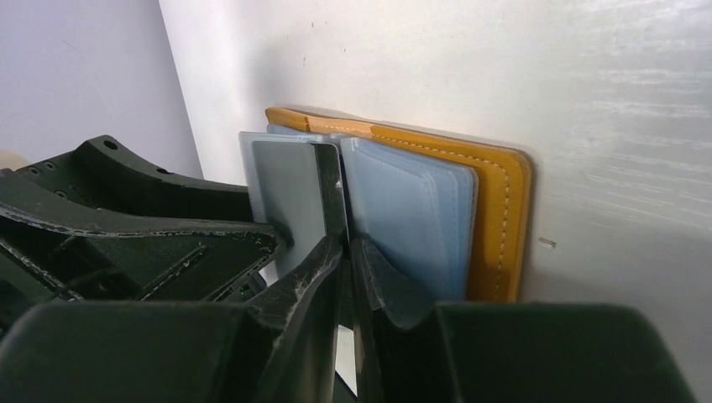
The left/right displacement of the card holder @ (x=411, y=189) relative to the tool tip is twenty millimetres right.
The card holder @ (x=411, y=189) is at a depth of one hundred seven millimetres.
